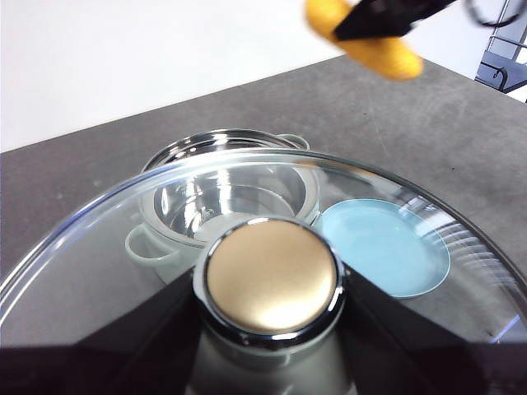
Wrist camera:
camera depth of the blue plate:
52.7 cm
